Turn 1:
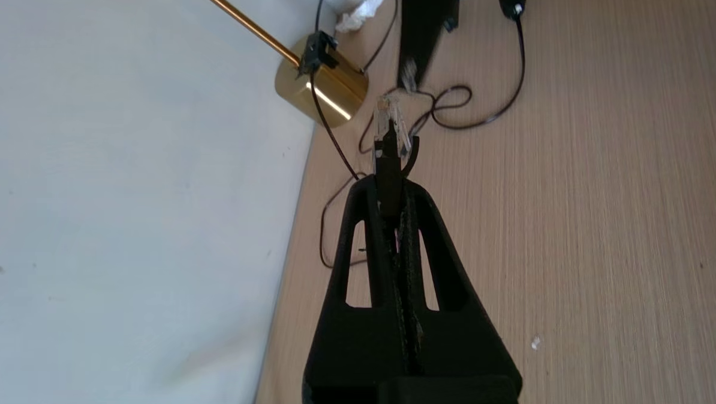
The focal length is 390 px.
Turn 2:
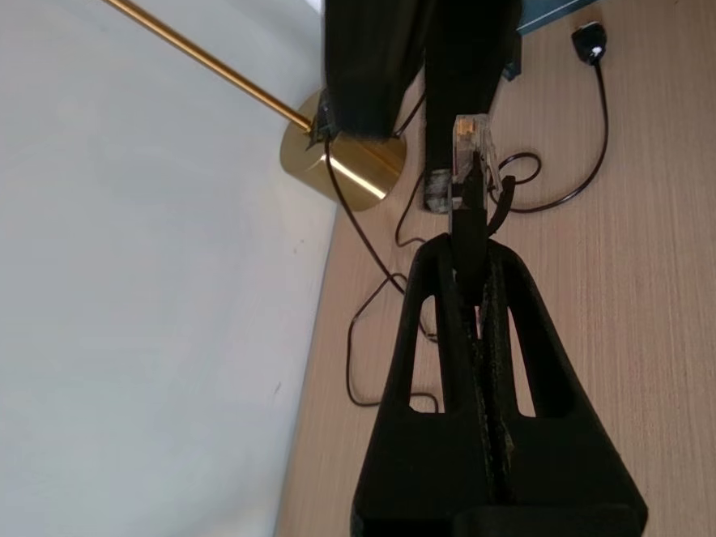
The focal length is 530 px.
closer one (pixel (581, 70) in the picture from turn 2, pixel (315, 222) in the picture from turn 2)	Pixel (581, 70) in the picture from turn 2.
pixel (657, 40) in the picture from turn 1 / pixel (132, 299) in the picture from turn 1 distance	0.631 m.
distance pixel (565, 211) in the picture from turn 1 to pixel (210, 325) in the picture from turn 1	0.448 m.
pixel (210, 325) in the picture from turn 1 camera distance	0.510 m.
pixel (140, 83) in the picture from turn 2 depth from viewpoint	0.569 m.
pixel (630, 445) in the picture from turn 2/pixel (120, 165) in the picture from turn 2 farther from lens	Pixel (120, 165) in the picture from turn 2.
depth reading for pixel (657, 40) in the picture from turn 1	0.399 m.
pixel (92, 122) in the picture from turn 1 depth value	0.440 m.
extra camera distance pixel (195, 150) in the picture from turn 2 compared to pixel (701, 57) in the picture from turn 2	0.173 m.
